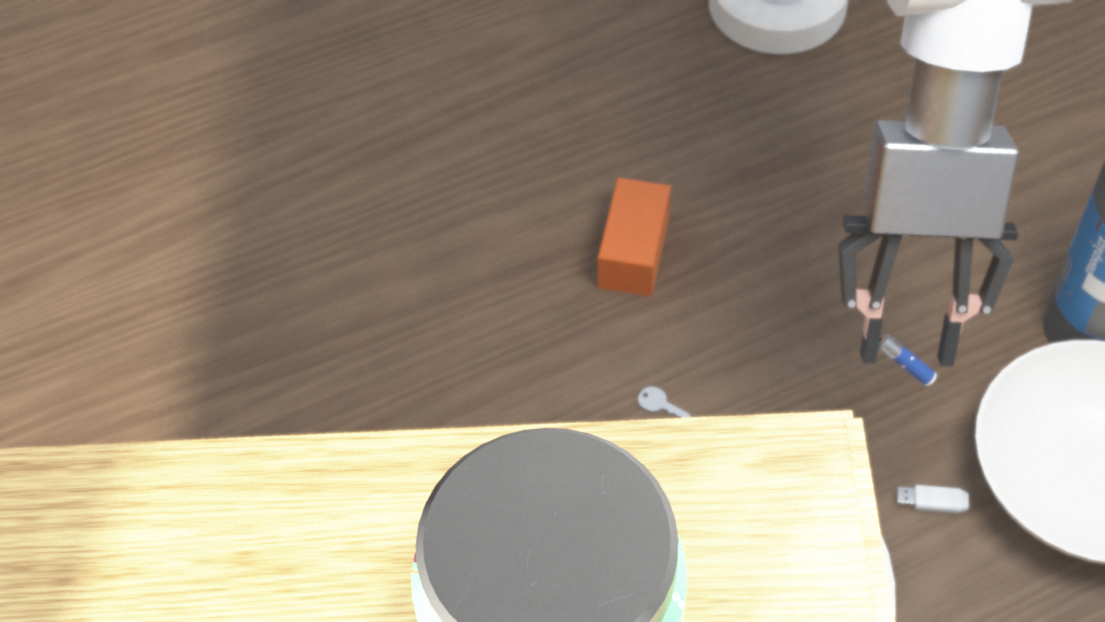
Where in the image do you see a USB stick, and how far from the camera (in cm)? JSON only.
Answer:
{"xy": [934, 499], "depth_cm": 111.4}

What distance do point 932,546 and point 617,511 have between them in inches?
29.95

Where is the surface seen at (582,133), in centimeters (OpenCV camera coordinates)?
(2.4, -14.3, 131.5)

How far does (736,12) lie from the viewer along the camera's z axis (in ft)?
4.392

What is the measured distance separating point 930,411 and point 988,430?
0.053 meters

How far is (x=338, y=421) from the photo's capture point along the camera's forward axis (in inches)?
46.12

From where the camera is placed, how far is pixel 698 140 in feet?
4.291

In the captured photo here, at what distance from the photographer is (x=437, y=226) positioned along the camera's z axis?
126.7 centimetres

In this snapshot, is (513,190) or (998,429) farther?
(513,190)

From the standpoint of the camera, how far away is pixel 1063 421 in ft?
3.772

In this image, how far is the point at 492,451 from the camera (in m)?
0.402

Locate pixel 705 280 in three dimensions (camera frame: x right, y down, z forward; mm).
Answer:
(115, -23, 1231)

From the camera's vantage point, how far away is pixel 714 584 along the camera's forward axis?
20.59 inches

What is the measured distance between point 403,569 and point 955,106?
1.685 ft

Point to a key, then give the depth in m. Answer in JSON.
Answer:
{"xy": [658, 402], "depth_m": 1.169}

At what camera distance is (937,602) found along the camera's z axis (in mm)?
1082

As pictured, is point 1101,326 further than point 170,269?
No

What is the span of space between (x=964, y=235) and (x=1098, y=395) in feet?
0.846
